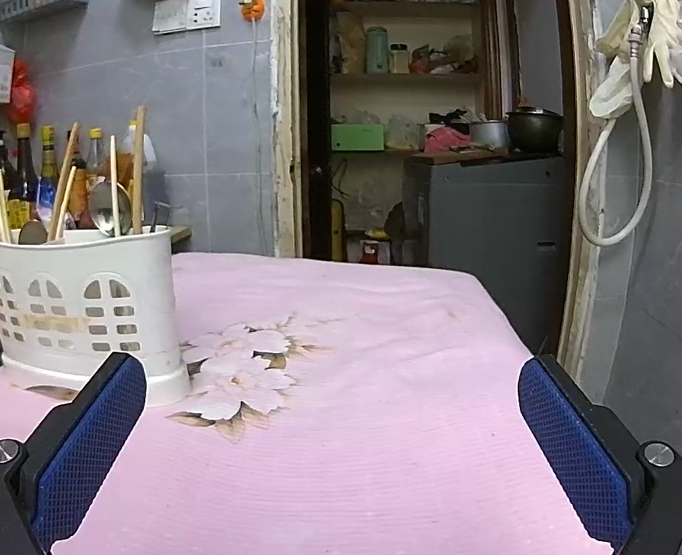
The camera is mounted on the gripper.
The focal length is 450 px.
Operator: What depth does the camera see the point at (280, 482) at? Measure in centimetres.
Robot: 24.3 centimetres
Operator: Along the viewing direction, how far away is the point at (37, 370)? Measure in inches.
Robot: 11.8 inches
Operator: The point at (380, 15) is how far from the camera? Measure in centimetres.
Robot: 201.5 centimetres
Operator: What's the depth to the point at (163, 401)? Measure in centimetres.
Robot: 31.4 centimetres
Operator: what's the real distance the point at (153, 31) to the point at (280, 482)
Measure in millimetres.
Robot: 1026 millimetres
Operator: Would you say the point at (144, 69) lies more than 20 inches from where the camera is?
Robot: yes
